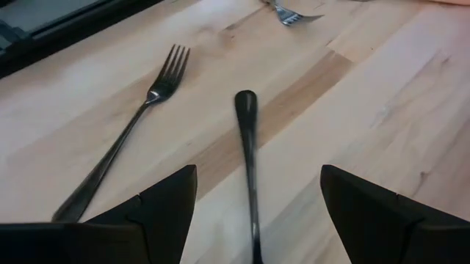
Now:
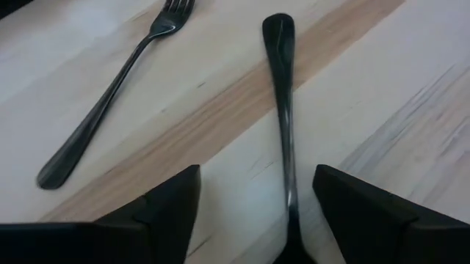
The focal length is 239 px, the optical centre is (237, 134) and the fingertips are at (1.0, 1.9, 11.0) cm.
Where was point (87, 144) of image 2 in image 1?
[95, 191]
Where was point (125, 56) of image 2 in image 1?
[126, 117]
